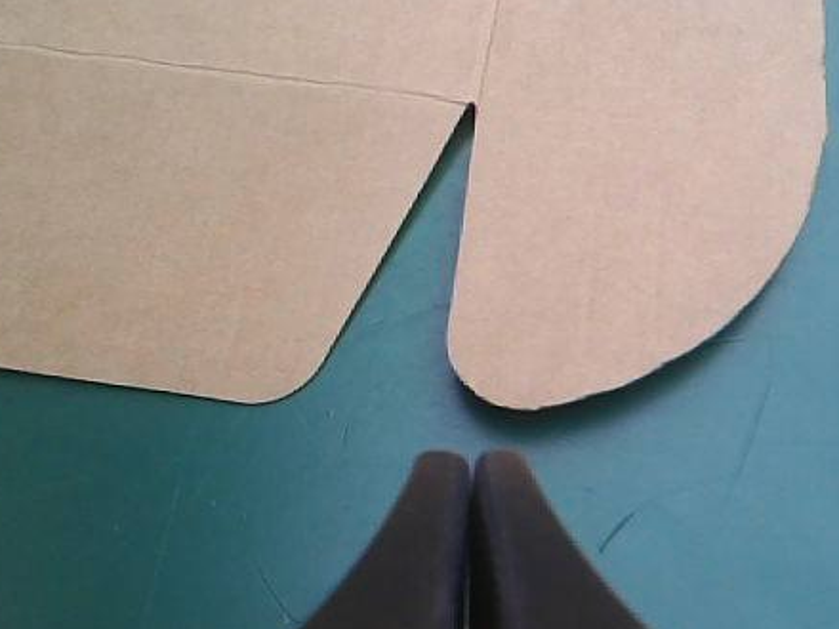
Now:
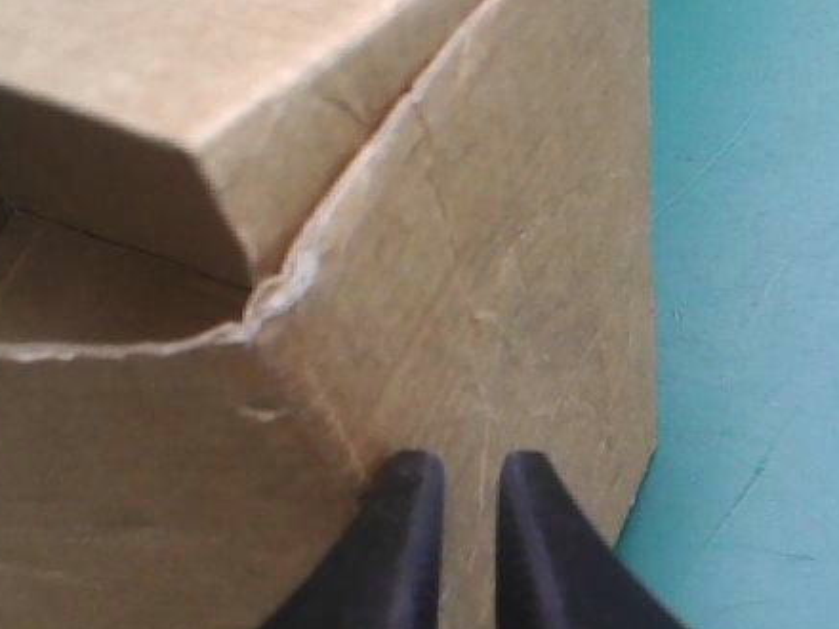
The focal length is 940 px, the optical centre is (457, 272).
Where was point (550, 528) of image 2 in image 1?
on the gripper
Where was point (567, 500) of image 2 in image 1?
on the gripper
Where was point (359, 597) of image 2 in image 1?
on the gripper
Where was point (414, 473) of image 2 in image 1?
on the gripper
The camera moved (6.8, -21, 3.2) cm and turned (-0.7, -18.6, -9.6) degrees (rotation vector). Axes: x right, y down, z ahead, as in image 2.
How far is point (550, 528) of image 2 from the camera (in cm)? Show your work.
In image 1: it moves with the camera, so can't triangulate
Depth by eye ~ 9.7 cm
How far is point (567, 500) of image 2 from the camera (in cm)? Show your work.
In image 1: it moves with the camera, so can't triangulate
Depth by eye ~ 10.4 cm
